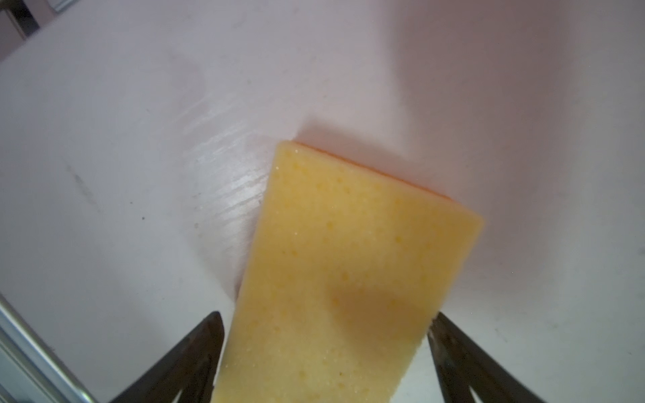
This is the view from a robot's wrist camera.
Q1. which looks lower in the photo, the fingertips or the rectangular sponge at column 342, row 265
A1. The fingertips are lower in the photo.

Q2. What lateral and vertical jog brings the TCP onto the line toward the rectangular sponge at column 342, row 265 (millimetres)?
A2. The move is 6 mm to the right and 36 mm up.

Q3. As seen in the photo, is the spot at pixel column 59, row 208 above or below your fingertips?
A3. In the photo, the spot at pixel column 59, row 208 is above the fingertips.

